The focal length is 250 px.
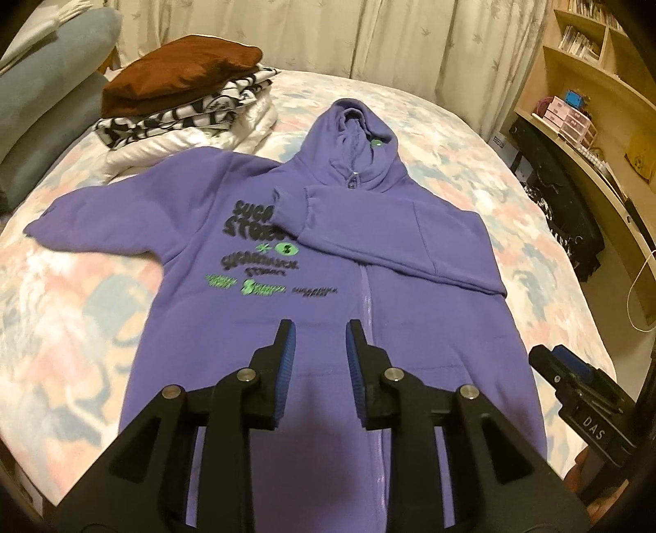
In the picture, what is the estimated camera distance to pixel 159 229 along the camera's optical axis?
288mm

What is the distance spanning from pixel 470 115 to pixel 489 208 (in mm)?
1028

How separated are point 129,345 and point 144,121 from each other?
13.59 inches

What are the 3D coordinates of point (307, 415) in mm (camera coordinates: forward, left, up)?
(204, 14, -145)

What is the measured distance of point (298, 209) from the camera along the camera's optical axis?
0.348 meters

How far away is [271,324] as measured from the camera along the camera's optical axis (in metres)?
0.252

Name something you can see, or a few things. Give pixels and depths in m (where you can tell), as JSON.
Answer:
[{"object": "purple zip hoodie", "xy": [328, 311], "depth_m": 0.276}, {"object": "grey bolster", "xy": [45, 102]}]

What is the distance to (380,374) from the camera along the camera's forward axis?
0.077m

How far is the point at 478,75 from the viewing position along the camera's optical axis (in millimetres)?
930

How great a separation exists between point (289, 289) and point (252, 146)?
30.1cm

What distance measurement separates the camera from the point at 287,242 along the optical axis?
0.324 m

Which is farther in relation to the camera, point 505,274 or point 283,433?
point 505,274

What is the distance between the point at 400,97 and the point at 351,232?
1.051 meters

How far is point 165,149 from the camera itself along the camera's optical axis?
1.059 ft

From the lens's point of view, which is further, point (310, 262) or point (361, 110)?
point (361, 110)

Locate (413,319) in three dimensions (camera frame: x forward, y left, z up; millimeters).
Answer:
(293, -112, -74)

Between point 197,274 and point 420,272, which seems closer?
point 197,274

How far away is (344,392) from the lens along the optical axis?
224 mm
